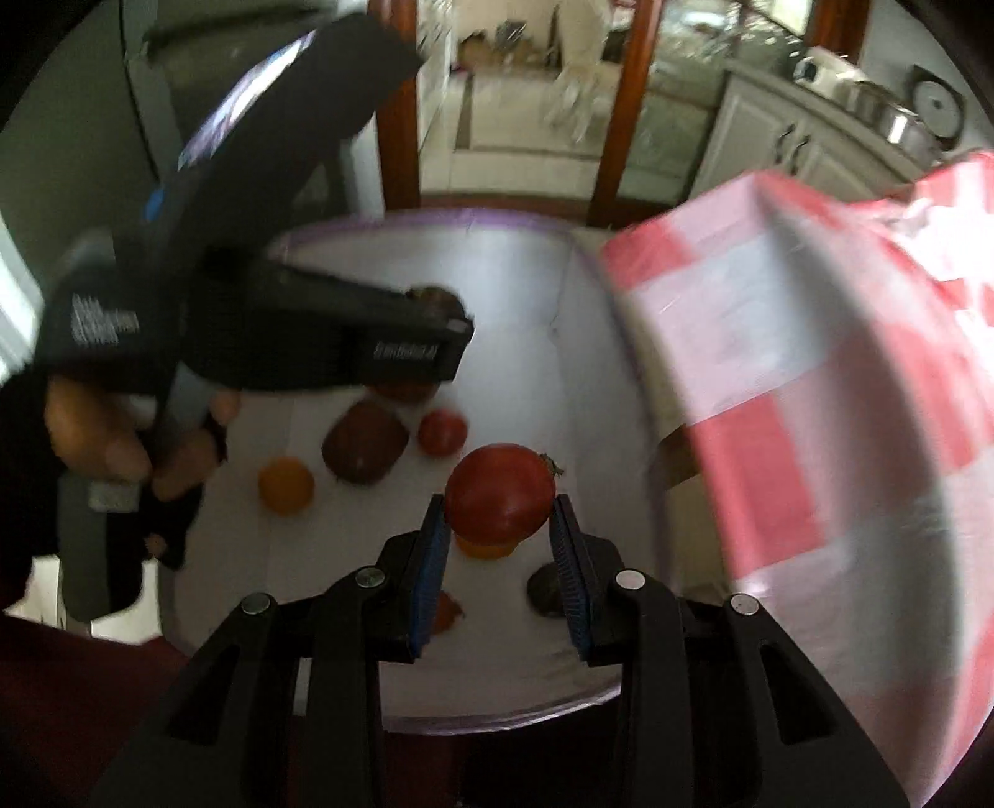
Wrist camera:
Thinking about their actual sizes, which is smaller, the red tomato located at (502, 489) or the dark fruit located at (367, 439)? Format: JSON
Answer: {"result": "red tomato"}
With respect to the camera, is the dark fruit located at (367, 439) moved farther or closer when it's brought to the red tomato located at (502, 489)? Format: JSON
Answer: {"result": "closer"}
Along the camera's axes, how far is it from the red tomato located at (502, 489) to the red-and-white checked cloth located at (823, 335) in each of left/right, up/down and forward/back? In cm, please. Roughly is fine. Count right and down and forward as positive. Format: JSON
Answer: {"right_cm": 11, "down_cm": -5, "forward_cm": -1}
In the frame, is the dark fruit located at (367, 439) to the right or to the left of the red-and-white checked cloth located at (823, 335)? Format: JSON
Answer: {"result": "left"}
